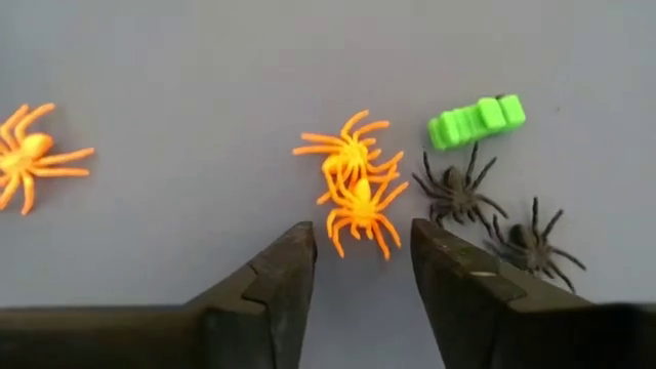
To point right at the black spider located at column 454, row 194, I need to shift 3 cm to the right and 1 cm up.
The left-right offset of the orange spider located at column 24, row 163 with respect to the end effector is 10 cm to the left.
The z-distance from the camera to the orange spider located at column 24, row 163 is 10 cm.
